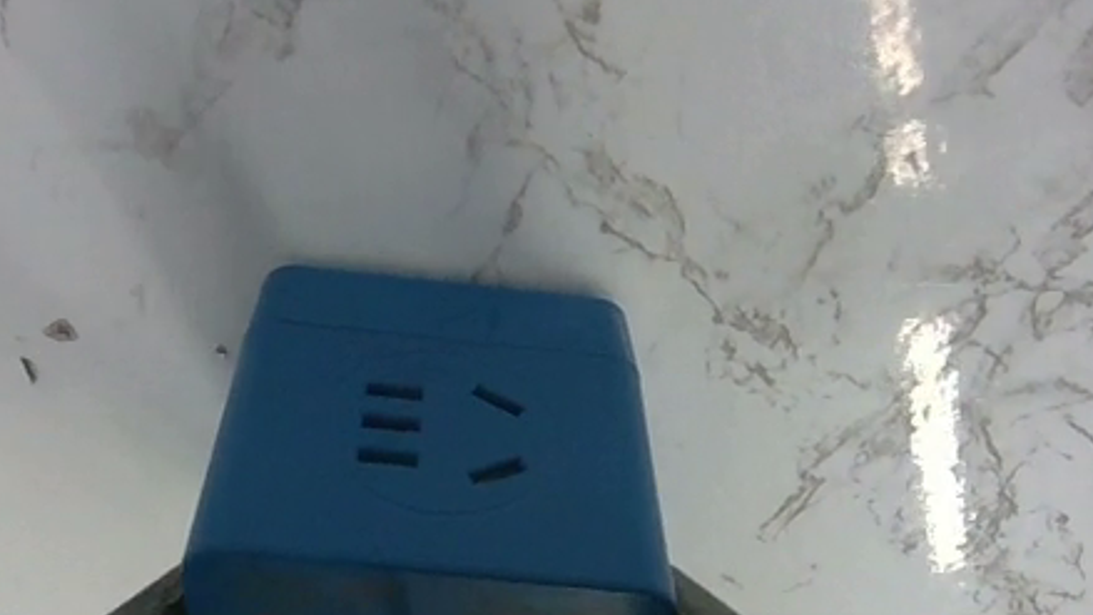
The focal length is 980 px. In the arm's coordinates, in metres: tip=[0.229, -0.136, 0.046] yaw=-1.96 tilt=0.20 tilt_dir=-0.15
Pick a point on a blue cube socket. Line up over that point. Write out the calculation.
Blue cube socket: at (431, 578)
Spot straight below the gripper: (421, 578)
Error right in the picture ≈ 0.003 m
Error up in the picture ≈ 0.025 m
Picture right, in the arm's axes = (cos(yaw), sin(yaw)) = (cos(-1.96), sin(-1.96)) = (-0.379, -0.925)
Picture up, in the arm's axes = (-sin(yaw), cos(yaw)) = (0.925, -0.379)
Move = error right × picture right + error up × picture up = 0.003 × (-0.379, -0.925) + 0.025 × (0.925, -0.379) = (0.022, -0.012) m
Goal = tip + move = (0.229, -0.136) + (0.022, -0.012) = (0.251, -0.148) m
Length of the move = √(0.022² + (-0.012)²) = 0.025 m
Lined up to begin with (within 0.02 m)? 0.025 ≥ 0.02, so no
